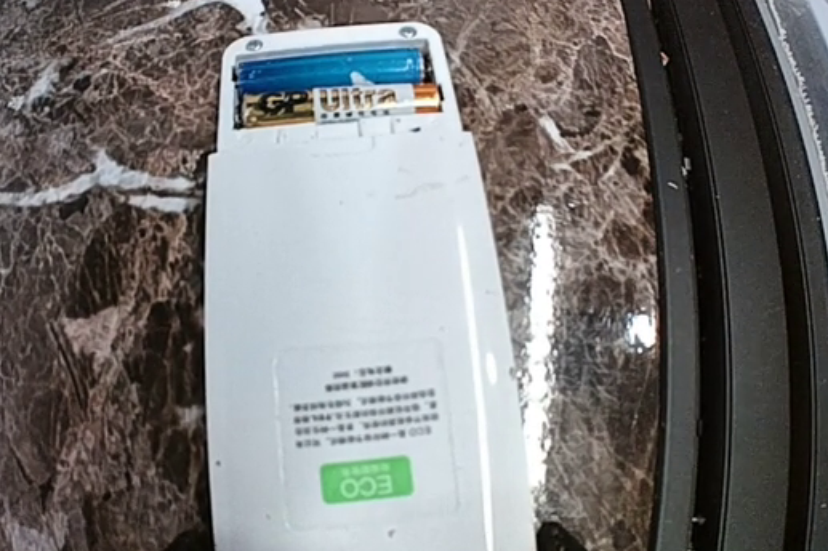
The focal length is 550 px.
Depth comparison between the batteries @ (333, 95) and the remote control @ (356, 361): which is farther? the batteries
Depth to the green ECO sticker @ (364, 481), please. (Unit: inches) 3.3 inches
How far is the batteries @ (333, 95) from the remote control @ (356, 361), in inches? 2.3 inches
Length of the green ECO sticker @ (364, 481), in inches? 0.6 inches
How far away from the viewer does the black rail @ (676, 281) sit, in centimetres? 11.3 centimetres
